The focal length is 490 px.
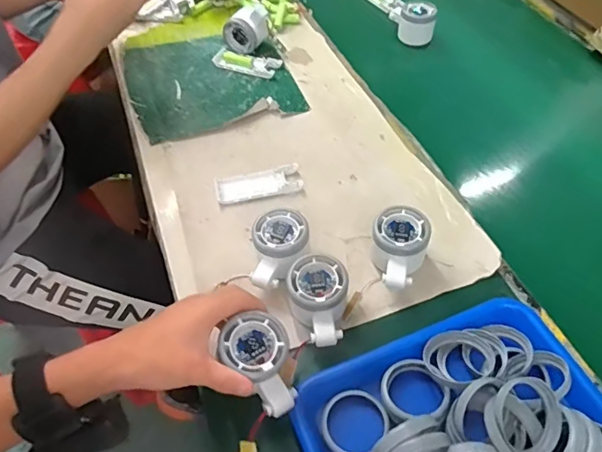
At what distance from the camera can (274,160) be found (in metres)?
0.612

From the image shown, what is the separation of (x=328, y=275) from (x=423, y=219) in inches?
4.65

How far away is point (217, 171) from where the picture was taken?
0.602 meters

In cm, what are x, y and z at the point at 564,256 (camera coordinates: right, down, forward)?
(47.4, 5.5, 88.2)

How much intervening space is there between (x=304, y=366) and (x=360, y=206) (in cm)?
20.1

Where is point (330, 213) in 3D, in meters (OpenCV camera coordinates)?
(0.034, -0.015, 0.564)

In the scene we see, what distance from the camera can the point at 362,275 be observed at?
51.9 cm

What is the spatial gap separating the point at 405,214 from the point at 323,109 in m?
0.246

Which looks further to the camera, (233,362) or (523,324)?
(523,324)

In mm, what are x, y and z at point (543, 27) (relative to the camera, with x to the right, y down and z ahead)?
(441, -361, 892)

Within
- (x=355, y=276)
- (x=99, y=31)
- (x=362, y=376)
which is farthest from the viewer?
(x=99, y=31)

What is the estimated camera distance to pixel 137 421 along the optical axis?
41.80 inches

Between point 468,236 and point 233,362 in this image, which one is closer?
point 233,362

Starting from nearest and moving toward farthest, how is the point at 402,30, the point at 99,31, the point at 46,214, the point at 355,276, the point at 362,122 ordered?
the point at 355,276
the point at 99,31
the point at 362,122
the point at 46,214
the point at 402,30

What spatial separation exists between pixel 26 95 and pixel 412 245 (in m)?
0.425

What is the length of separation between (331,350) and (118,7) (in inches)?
18.31

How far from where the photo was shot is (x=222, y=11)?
0.848 meters

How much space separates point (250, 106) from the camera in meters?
0.680

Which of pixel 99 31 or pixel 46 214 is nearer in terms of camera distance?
pixel 99 31

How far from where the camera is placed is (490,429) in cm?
36.3

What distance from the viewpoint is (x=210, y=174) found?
601mm

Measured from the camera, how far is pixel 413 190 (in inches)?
23.06

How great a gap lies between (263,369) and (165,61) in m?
0.545
